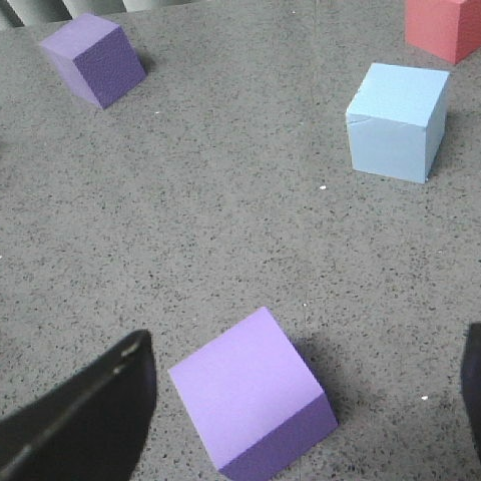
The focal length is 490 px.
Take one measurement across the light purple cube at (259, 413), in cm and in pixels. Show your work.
True span ≈ 8.2 cm
Opposite edges: (211, 341), (292, 462)
Apparent span = √((292 − 211)² + (462 − 341)²) = 146 px
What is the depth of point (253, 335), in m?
0.265
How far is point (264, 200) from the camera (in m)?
0.400
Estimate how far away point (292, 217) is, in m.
0.384
